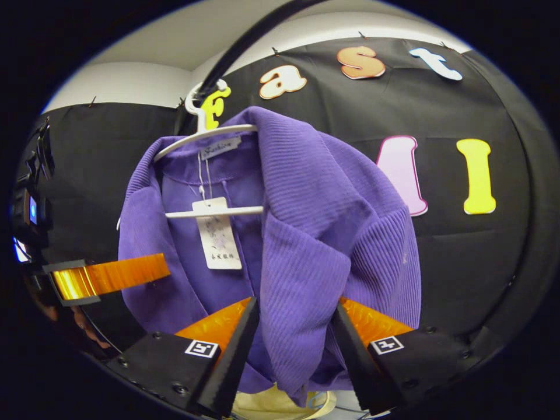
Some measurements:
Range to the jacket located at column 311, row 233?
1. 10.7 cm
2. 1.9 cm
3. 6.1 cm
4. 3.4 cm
1. 10.7 cm
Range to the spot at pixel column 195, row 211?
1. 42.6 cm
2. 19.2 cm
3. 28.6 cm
2. 19.2 cm
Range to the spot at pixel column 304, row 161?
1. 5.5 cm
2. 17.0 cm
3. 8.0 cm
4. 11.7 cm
4. 11.7 cm
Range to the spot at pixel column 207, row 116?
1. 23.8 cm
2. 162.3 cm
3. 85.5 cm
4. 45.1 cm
3. 85.5 cm
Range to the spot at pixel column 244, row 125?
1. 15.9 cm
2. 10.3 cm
1. 15.9 cm
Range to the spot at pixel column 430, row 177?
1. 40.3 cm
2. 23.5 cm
1. 40.3 cm
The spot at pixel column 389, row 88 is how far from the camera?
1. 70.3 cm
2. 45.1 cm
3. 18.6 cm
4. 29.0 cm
2. 45.1 cm
